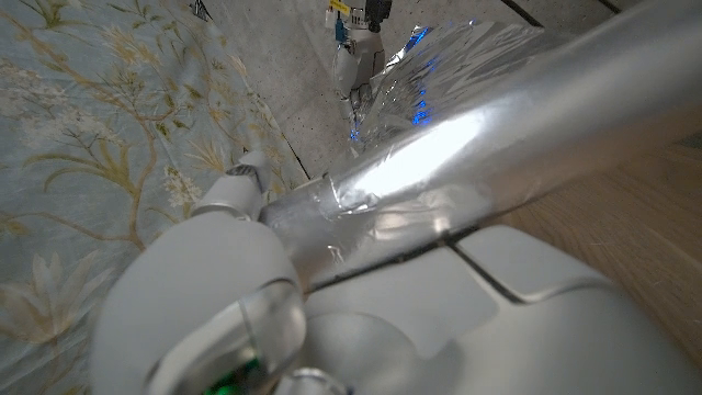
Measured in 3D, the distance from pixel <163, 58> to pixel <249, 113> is 25 cm.
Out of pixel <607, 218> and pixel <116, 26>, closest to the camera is pixel <607, 218>.
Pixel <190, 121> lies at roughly 60 cm from the camera.
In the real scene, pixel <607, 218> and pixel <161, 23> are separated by 99 cm, point to point.
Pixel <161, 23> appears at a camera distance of 66 cm.
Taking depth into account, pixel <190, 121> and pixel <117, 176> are 23 cm apart.
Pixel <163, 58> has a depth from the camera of 60 cm.
